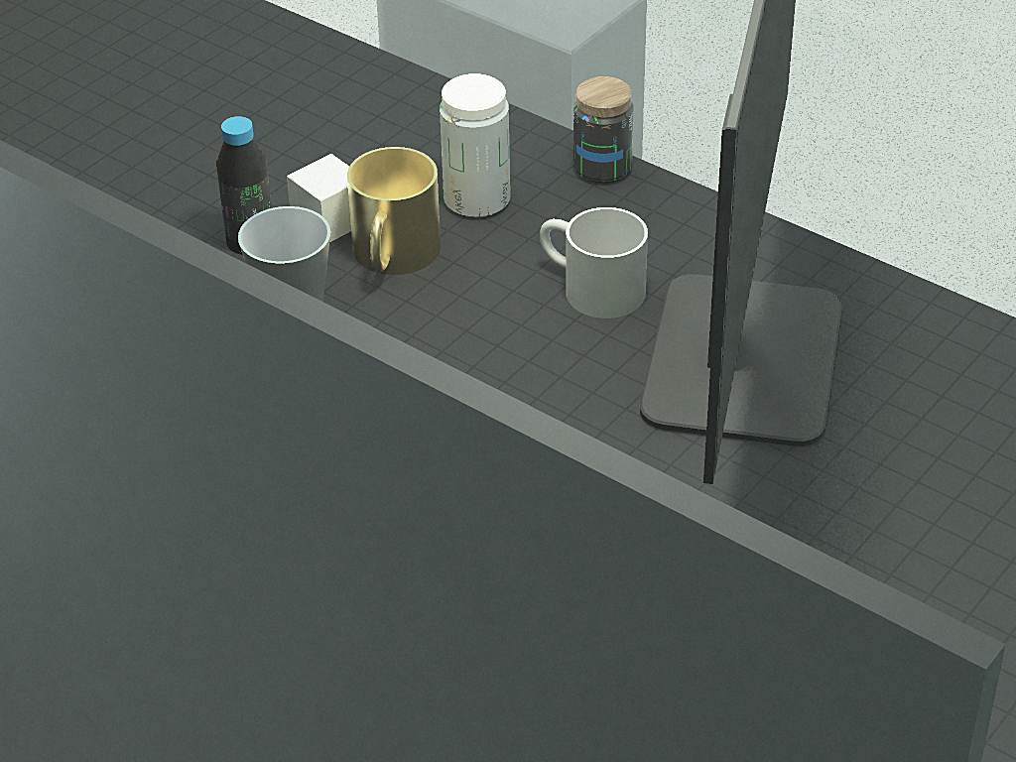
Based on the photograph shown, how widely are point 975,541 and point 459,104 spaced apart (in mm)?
663

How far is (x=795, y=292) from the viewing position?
2.094 meters

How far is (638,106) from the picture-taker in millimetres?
3640

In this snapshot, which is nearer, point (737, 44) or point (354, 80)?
point (354, 80)

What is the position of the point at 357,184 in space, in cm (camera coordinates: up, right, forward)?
(19.6, -14.9, 214.3)

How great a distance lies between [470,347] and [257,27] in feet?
2.038

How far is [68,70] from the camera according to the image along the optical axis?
95.27 inches

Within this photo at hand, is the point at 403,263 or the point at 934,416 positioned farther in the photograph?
the point at 403,263

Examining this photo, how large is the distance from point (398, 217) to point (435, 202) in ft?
0.148

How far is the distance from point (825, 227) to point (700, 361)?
1671 mm

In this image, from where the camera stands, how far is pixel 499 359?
2042 mm

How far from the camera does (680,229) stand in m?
2.186

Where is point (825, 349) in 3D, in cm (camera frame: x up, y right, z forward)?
(2.9, 29.8, 203.0)

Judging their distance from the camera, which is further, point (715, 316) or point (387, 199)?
point (387, 199)

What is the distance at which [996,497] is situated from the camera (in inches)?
74.58

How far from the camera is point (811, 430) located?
6.391ft

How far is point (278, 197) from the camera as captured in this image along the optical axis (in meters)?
2.237

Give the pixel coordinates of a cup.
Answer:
[289, 247]

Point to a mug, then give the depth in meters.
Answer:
(391, 219), 2.093 meters
